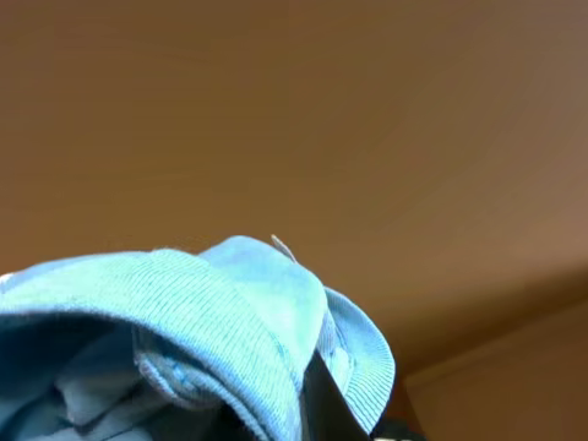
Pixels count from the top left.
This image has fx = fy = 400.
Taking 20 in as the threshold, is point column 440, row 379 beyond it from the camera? yes
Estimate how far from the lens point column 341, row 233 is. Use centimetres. It's roughly 56.0 cm from the lens.
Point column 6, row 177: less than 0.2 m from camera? no
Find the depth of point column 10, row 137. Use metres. I'd say 0.376 m.
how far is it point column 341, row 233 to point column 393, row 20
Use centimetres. Just about 28.6 cm.
